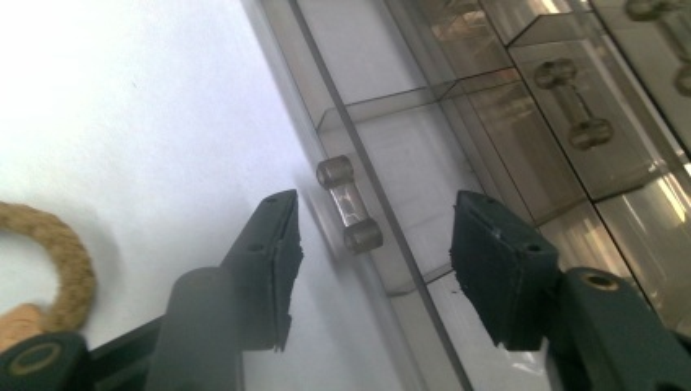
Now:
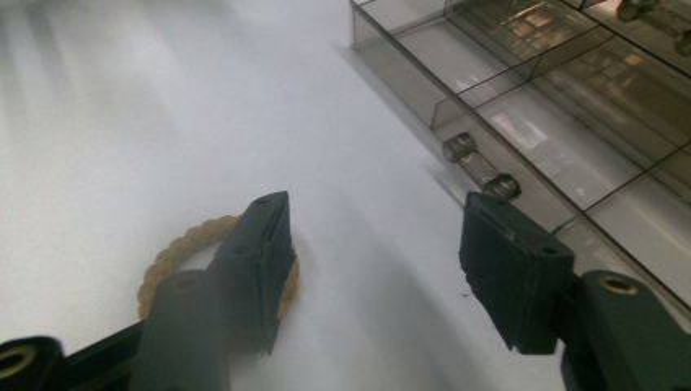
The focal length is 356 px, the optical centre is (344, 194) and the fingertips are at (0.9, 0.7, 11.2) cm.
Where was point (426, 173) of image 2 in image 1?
[295, 186]
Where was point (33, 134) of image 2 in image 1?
out of view
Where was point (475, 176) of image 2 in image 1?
[341, 212]
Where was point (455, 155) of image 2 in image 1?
[327, 182]
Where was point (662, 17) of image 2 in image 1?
[569, 96]
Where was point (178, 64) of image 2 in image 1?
out of view
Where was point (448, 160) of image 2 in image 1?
[320, 183]
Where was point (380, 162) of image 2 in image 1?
[245, 159]
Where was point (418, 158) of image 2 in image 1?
[291, 164]
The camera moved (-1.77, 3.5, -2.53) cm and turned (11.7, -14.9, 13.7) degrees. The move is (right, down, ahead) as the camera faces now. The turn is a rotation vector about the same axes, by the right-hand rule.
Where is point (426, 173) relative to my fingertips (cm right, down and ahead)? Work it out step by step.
Same point in image 1: (295, 186)
Lens distortion: small
With the camera's turn undone = (295, 186) rotated by (-11.7, 14.9, -13.7) degrees = (396, 260)
Parallax in y = 260 − 173 = 87 px
Pixels from centre = 260 − 194 = 66 px
Depth = (focal length × move down − pixels from centre × move ahead) ÷ parallax = (356 × 3.5 − 66 × (-2.53)) ÷ 87 = (1246 − (-166.98)) ÷ 87 = 1412.98 ÷ 87 = 16.2 cm
Right of the camera = (x − centre x) × depth ÷ focal length = (426 − 344) × 16.2 ÷ 356 = 3.7 cm
Down from the camera = (y − centre y) × depth ÷ focal length = (173 − 194) × 16.2 ÷ 356 = -1.0 cm
From the fingertips = (right, down, depth) − fingertips = (3.7, -1.0, 16.2) − (0.9, 0.7, 11.2) = (2.8, -1.7, 5.0) cm
Would the fingertips close on that exact spot? no
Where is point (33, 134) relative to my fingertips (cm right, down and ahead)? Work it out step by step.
Same point in image 1: out of view, so can't triangulate
Estimated depth ≈ 18.0 cm
Right of the camera ≈ -15.9 cm
Down from the camera ≈ -3.1 cm
From the fingertips = (right, down, depth) − fingertips = (-15.9, -3.1, 18.0) − (0.9, 0.7, 11.2) = (-16.8, -3.8, 6.8) cm
Would the fingertips close on that exact spot? no
